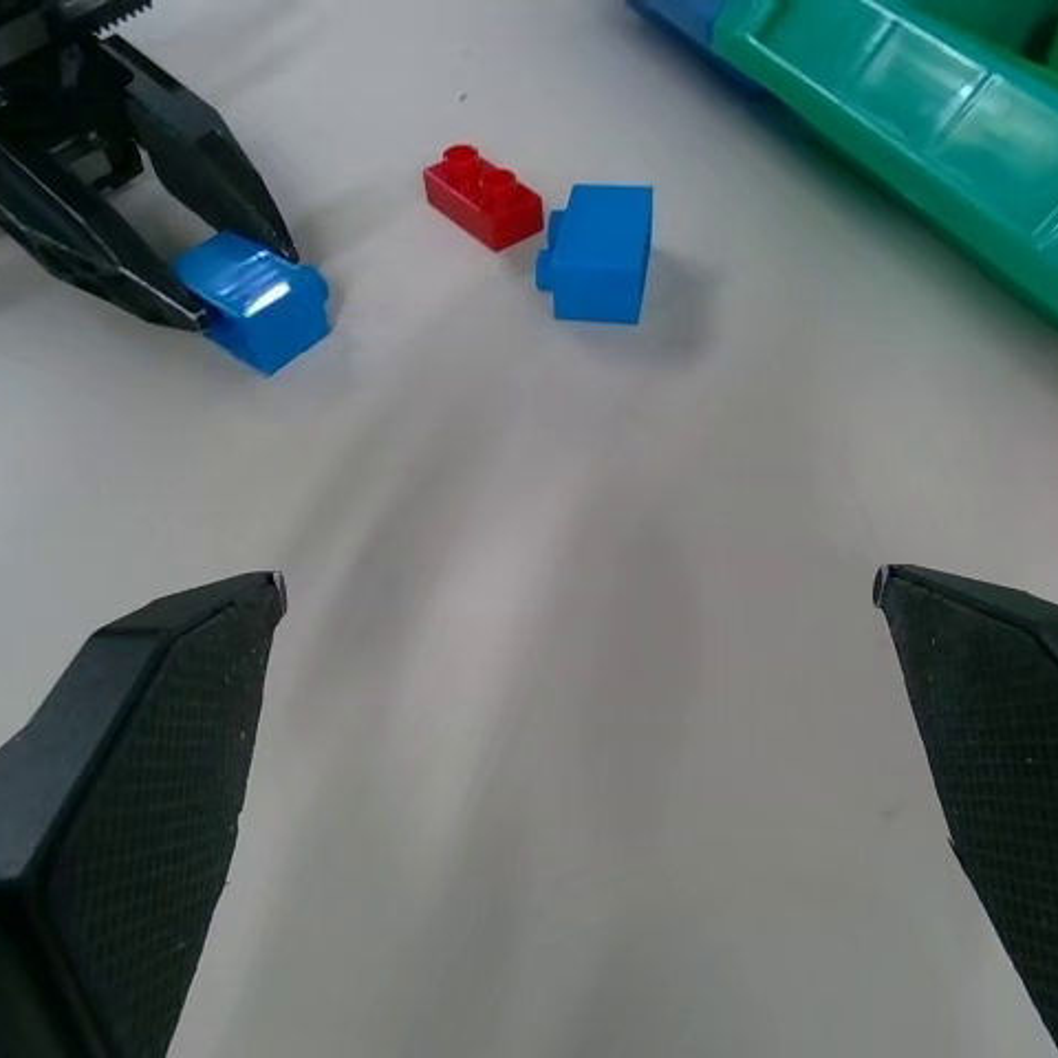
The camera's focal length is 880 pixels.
Operator: In a mirror-image copy of this photo, is the green toy block at pixel x=1012, y=164 to the left or right of the blue block at pixel x=591, y=265?
Robot: left
Operator: If the green toy block at pixel x=1012, y=164 were pushed toward the left edge of the photo, would it get horizontally farther from the blue block at pixel x=591, y=265?
Robot: no
